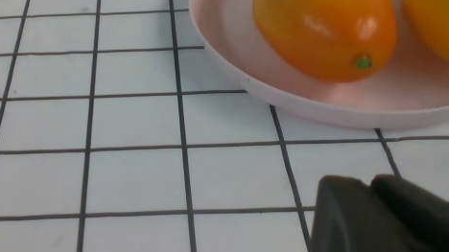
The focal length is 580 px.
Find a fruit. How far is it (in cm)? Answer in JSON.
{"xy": [323, 3], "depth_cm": 28.3}
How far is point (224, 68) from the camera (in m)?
0.315
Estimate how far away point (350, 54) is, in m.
0.274
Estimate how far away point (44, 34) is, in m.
0.370
